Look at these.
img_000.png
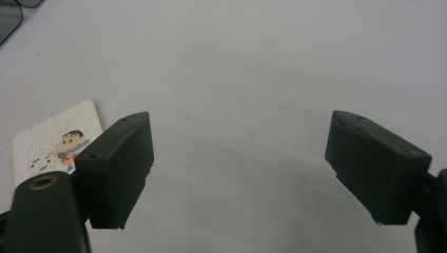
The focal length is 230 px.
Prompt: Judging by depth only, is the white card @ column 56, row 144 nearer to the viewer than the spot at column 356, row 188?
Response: no

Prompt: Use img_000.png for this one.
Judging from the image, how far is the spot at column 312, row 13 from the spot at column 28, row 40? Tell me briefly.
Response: 0.248m or so.

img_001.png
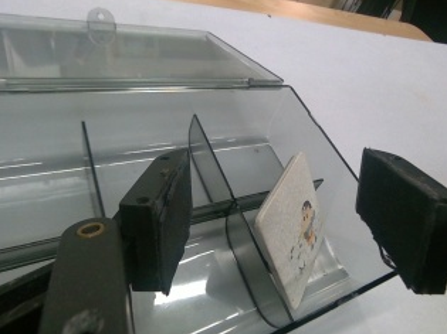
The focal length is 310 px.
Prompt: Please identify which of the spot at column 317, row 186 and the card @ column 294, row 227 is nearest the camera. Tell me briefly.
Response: The closer one is the card @ column 294, row 227.

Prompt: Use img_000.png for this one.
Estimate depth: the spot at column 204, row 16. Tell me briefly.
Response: Roughly 0.190m from the viewpoint.

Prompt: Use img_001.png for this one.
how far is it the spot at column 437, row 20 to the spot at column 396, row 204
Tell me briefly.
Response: That's roughly 1.387m.

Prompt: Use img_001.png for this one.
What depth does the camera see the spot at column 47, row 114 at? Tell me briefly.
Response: That's 0.167m.

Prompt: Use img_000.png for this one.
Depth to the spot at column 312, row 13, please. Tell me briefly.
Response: Approximately 0.175m.

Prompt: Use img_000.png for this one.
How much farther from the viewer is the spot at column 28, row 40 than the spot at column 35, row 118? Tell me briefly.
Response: Something like 0.045m.

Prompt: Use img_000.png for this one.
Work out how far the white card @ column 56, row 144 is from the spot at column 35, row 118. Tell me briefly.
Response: Approximately 0.040m.

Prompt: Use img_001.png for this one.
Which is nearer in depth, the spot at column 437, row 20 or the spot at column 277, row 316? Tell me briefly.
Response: Closer: the spot at column 277, row 316

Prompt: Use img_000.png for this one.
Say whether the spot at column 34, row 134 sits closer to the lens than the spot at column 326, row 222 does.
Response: no

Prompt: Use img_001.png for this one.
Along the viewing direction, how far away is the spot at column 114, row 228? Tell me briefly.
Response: I'd say 0.071m.

